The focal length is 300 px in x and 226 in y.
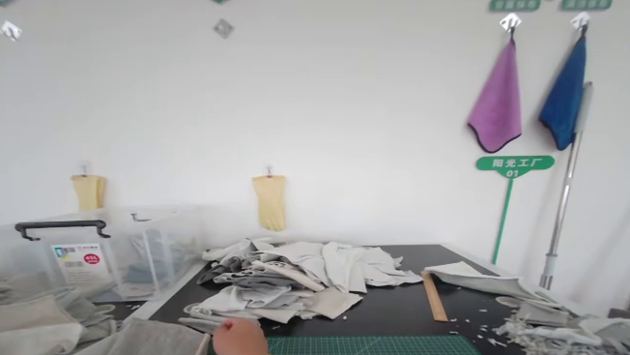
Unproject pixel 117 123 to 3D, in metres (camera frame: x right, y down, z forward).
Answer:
(-0.759, -0.254, 1.236)

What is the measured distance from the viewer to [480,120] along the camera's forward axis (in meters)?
1.30

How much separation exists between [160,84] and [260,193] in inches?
24.18

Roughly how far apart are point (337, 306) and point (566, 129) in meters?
1.31

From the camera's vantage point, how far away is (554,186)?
4.470 feet

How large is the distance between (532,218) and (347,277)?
3.590ft

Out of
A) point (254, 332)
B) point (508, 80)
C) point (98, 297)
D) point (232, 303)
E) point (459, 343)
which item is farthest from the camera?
point (508, 80)

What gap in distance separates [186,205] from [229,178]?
229 millimetres

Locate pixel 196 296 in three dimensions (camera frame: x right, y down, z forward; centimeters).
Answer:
(-36.5, 47.3, 79.7)

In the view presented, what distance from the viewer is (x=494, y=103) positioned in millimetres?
1292

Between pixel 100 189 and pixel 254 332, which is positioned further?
pixel 100 189

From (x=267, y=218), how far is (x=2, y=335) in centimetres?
97.7

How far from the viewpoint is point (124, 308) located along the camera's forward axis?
0.67 m

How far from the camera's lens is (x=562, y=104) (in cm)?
128.8

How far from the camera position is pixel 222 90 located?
123.9 centimetres

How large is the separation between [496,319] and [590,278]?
1286 mm

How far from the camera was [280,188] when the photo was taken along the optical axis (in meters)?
1.29

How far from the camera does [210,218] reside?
122.3 centimetres

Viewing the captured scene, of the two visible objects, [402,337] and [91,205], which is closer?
[402,337]

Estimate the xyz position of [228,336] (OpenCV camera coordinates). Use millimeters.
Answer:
(-128, 300, 361)

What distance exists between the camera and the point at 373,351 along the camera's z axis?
44.2cm

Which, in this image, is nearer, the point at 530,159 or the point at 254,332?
the point at 254,332

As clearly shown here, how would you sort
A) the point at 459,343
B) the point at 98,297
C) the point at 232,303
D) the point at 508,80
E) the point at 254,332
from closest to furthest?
the point at 254,332 → the point at 459,343 → the point at 232,303 → the point at 98,297 → the point at 508,80
